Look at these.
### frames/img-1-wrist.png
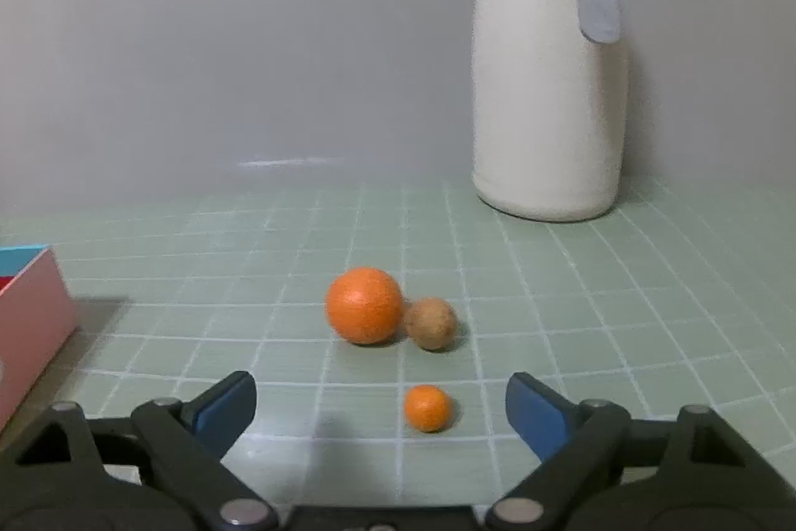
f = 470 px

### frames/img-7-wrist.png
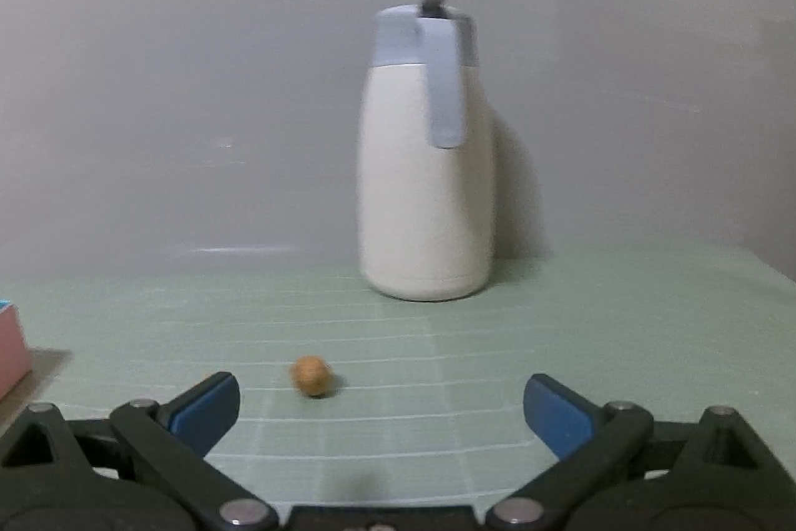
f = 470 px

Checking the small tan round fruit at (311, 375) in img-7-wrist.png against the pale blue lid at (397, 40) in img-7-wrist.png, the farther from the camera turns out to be the pale blue lid.
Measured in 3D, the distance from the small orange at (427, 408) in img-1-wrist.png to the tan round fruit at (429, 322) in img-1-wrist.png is 50 mm.
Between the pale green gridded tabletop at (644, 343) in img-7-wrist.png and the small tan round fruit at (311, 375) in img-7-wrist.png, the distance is 265 mm.
